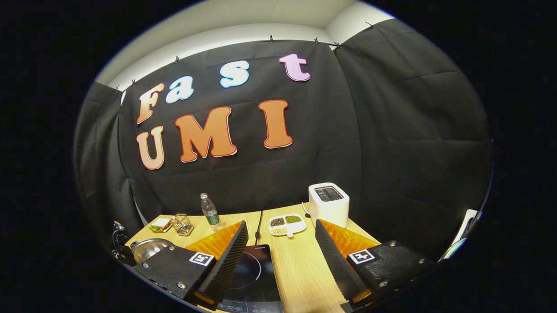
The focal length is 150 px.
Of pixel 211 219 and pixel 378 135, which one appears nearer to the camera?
pixel 211 219

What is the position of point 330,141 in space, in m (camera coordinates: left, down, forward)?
(-0.322, -0.104, 0.829)

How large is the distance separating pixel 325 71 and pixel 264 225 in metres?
1.159

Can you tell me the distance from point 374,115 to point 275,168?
73.8 centimetres

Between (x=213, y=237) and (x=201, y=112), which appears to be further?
(x=201, y=112)

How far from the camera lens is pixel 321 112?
816mm

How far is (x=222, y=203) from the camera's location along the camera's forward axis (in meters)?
0.760

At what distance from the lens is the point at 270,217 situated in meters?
0.646

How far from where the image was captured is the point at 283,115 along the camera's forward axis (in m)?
0.785

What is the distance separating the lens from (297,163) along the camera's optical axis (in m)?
0.809

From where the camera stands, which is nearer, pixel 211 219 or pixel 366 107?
pixel 211 219

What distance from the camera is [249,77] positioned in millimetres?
746

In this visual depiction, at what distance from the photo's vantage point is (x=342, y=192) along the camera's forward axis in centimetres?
46.8

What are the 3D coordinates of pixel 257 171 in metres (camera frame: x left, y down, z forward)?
(0.116, 0.095, 0.781)

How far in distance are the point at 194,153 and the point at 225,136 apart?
0.704 ft

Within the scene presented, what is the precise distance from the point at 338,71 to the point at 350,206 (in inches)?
45.20

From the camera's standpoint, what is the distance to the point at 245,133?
0.759 meters

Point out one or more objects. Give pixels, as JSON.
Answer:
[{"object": "cooktop", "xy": [254, 275]}, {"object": "pot", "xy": [147, 248]}]
